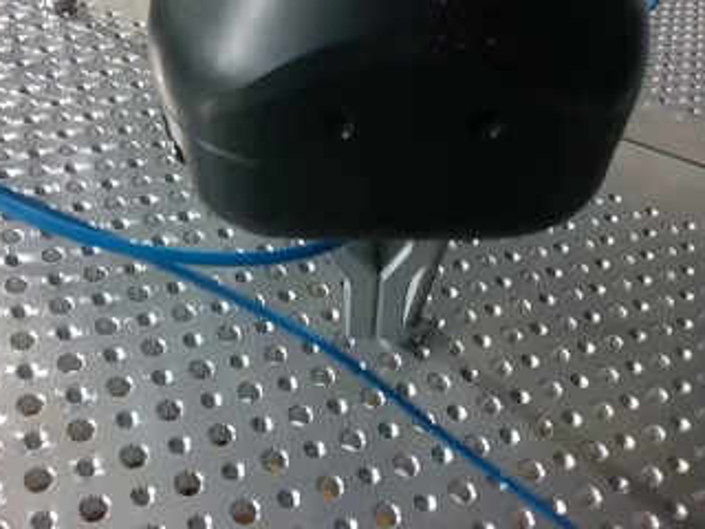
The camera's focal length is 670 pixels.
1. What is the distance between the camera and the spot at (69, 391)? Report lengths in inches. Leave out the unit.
8.7
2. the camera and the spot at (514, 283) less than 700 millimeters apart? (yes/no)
Yes.
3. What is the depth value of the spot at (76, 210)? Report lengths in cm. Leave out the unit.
28.7
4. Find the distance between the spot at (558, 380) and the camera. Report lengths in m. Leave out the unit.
0.266
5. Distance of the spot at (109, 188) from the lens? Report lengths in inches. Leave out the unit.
11.8
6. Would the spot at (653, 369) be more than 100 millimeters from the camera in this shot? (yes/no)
Yes.
